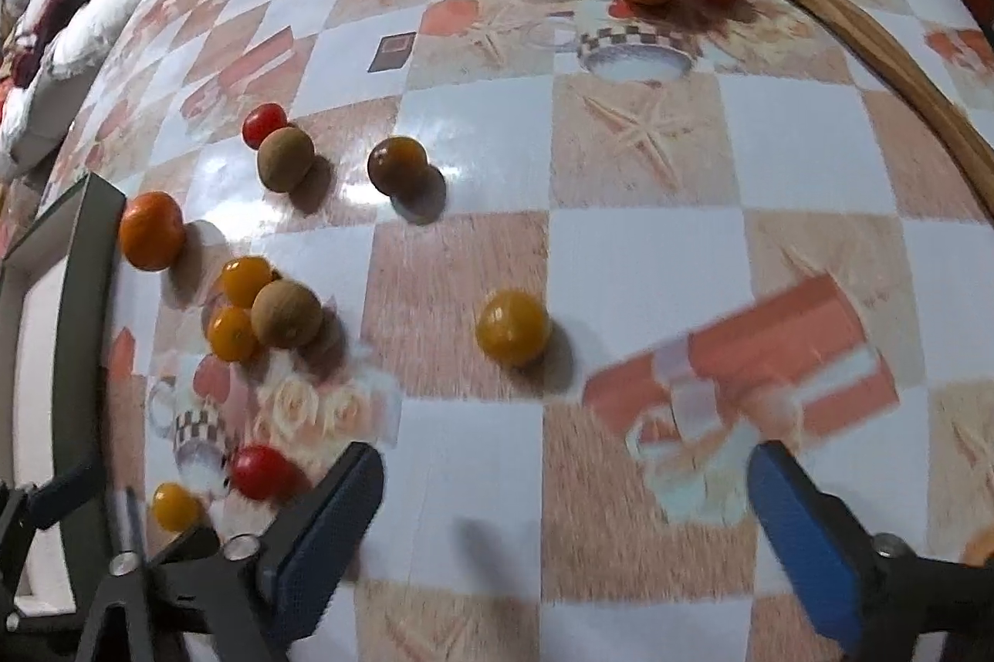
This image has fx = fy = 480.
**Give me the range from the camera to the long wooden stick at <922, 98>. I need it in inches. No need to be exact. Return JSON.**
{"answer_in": 6}

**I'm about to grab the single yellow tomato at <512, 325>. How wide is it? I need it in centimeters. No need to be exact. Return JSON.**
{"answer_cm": 2}

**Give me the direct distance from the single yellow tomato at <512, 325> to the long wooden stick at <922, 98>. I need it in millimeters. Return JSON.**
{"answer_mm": 196}

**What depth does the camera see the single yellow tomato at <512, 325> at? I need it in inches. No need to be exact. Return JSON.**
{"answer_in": 5}

